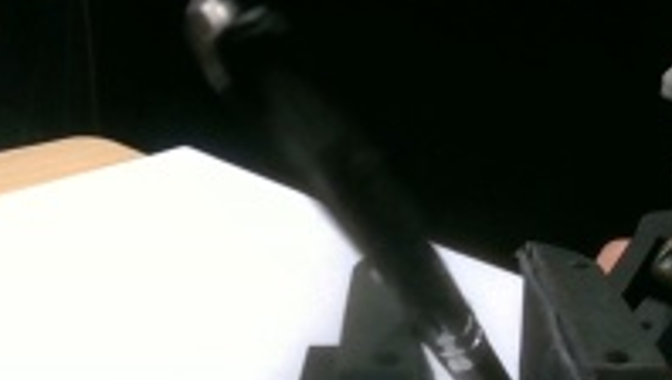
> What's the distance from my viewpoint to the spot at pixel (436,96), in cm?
109.3 centimetres.
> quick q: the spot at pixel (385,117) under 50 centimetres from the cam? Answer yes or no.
No.
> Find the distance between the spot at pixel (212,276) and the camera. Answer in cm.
43.8 centimetres.
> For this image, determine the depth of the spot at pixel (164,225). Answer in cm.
48.6 centimetres.
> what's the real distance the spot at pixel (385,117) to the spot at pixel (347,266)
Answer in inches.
27.0 inches.
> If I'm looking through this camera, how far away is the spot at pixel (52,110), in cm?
145.0 centimetres.
